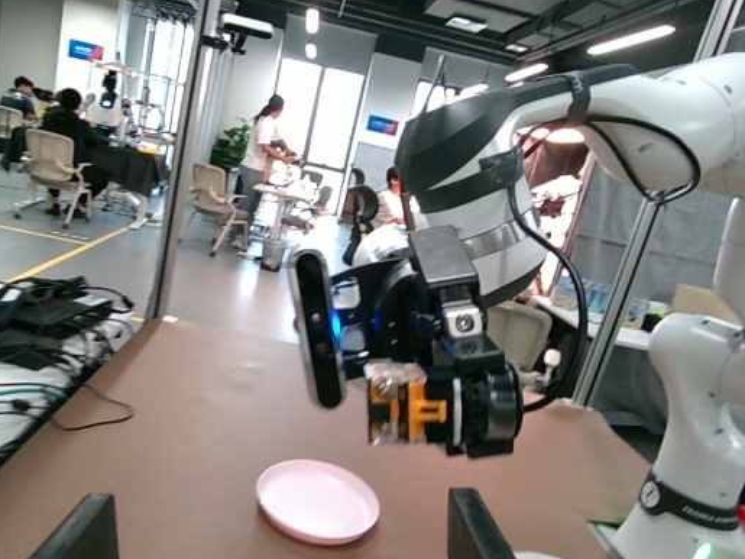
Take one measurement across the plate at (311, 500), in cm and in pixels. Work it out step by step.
Real span ≈ 18.1 cm
Opposite edges: (256, 482), (375, 521)
Span in pixels = √((375 − 256)² + (521 − 482)²) = 125 px
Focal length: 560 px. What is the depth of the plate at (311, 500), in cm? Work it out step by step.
Distance = focal length × real span ÷ span in pixels = 560 × 18.1 ÷ 125 = 81.1 cm
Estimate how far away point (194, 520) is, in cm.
74.0
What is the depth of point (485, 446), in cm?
33.9
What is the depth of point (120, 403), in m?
0.987
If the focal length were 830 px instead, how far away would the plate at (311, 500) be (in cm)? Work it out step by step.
Distance = focal length × real span ÷ span in pixels = 830 × 18.1 ÷ 125 = 120.2 cm
